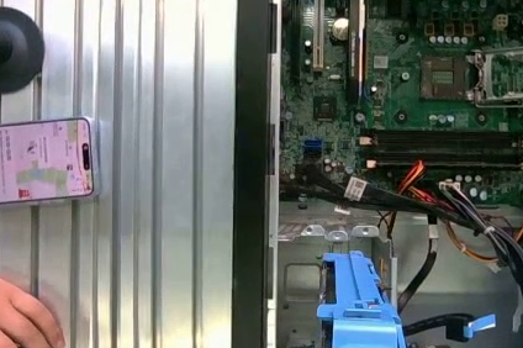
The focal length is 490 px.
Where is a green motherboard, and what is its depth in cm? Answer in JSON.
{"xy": [442, 12], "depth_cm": 46.0}
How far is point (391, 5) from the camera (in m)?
0.460
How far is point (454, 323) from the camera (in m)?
0.292
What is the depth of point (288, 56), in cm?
46.0
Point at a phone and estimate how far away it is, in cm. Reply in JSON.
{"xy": [36, 161], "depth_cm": 46.4}
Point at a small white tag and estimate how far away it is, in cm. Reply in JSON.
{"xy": [354, 191], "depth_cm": 38.3}
